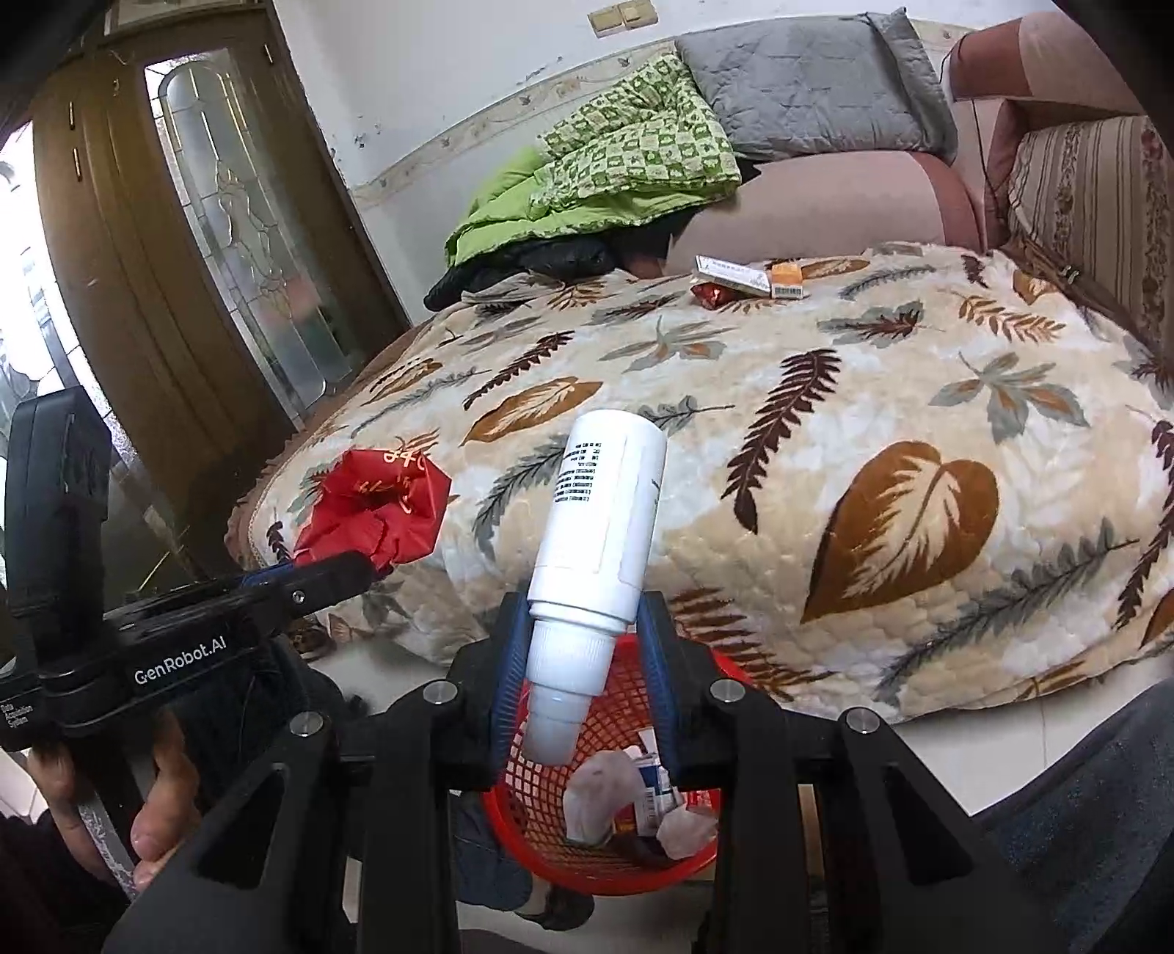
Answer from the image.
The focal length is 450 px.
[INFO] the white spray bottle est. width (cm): 3
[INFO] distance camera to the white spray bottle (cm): 11
